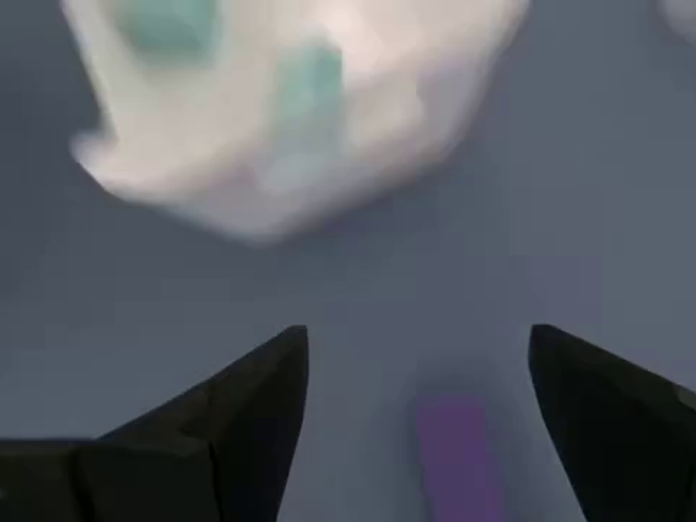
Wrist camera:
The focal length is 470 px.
Looking at this frame, how far are the fingertips from the purple bar seen at (458, 461)?
=> 70 mm
By how much, and which way, is the pale mint block seen at (168, 28) off to the side of the gripper?
=> 100 mm left
depth of the pale mint block seen at (168, 28)
=> 202 mm
